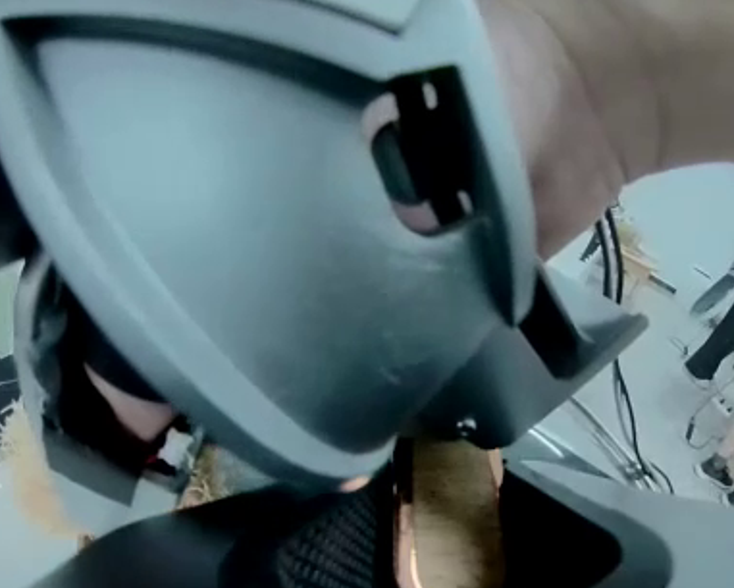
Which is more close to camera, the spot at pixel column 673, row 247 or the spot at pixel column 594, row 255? spot at pixel column 594, row 255
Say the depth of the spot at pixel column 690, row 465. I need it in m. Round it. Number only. 0.7
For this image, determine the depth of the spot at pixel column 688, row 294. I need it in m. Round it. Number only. 2.3
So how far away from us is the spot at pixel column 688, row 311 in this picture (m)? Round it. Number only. 2.2
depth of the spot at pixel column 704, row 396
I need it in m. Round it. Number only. 1.1
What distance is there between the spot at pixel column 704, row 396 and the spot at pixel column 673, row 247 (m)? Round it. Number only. 2.5
